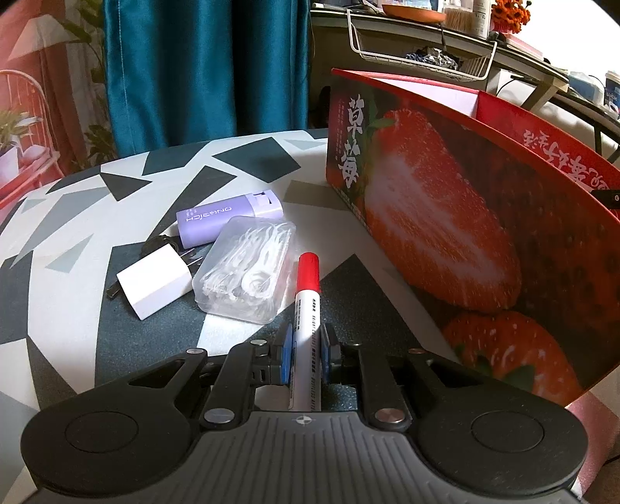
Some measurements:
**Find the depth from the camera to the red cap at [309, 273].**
182 mm.

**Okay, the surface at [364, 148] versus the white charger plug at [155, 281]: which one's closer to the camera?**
The white charger plug at [155, 281].

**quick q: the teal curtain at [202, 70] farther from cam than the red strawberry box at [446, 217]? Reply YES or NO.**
YES.

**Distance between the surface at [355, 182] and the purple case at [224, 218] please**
121 mm.

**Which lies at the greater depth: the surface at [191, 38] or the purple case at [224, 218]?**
The surface at [191, 38].

